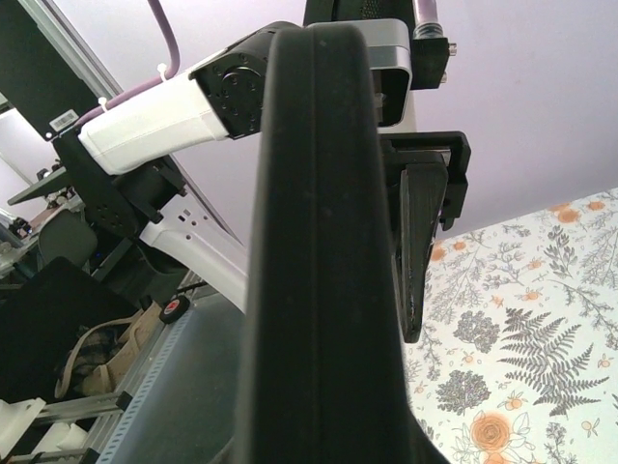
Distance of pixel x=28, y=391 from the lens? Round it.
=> Around 122cm
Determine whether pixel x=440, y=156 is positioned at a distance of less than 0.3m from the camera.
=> Yep
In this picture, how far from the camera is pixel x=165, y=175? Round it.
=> Around 47cm
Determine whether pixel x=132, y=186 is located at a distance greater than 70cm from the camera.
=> Nope
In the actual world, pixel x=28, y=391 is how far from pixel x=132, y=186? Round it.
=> Around 113cm
